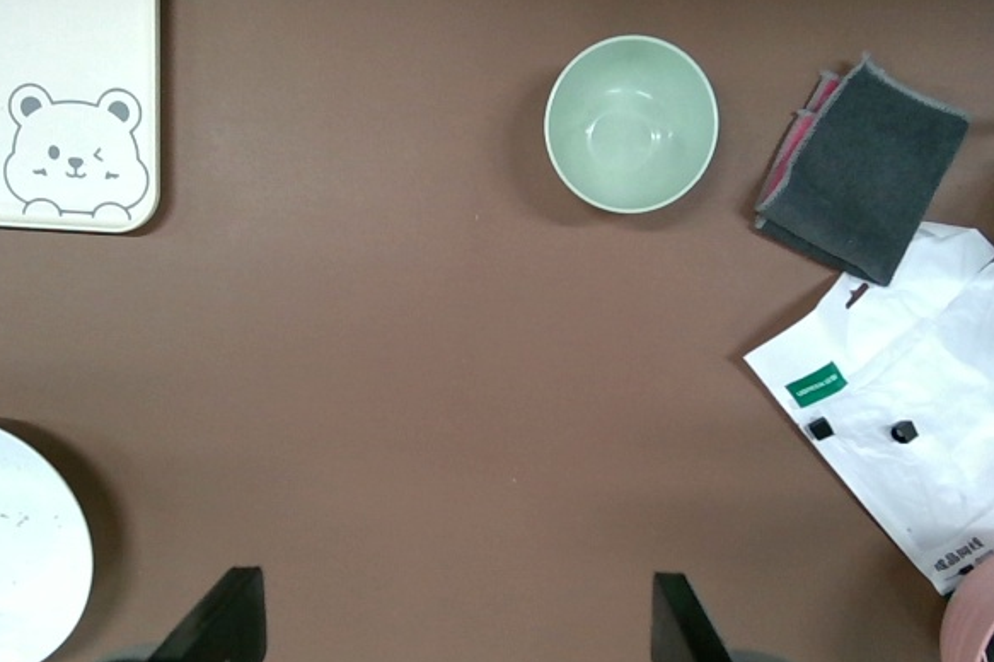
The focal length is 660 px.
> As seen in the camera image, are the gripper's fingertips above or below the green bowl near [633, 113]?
Below
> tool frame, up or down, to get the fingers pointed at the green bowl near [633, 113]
Up
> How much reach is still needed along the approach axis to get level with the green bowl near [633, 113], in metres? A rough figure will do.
Roughly 0.36 metres
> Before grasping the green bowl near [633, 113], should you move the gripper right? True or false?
True
